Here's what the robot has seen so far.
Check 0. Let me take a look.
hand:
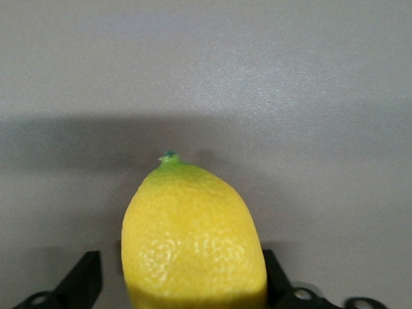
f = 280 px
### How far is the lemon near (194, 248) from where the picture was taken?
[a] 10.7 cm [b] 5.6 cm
a

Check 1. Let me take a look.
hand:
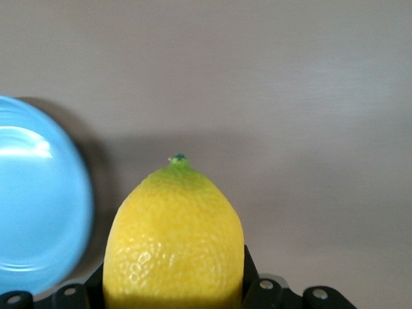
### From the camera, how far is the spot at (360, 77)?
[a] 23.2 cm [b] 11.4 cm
a

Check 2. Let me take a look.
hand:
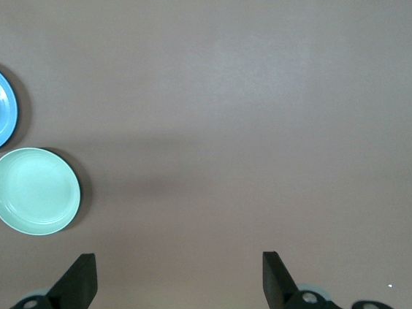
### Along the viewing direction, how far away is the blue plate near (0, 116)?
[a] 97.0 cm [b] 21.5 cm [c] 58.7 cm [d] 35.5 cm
c

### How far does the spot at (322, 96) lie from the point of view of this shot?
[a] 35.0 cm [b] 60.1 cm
b

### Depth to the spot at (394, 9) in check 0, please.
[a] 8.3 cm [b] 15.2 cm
b

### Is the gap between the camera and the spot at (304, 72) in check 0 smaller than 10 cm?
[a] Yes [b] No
b

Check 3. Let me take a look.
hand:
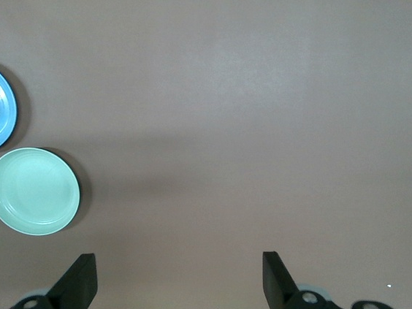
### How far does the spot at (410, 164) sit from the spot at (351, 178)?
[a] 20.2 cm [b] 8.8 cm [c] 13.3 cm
c

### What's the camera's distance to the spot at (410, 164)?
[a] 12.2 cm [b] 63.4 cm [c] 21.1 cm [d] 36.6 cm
b

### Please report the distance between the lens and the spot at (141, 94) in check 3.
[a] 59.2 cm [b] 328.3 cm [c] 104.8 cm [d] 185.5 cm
a

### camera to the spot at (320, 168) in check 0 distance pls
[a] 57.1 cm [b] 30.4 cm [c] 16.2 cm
c

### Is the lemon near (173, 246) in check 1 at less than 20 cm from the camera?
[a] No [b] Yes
b

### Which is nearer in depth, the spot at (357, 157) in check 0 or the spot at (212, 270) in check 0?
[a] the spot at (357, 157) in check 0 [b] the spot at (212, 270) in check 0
b

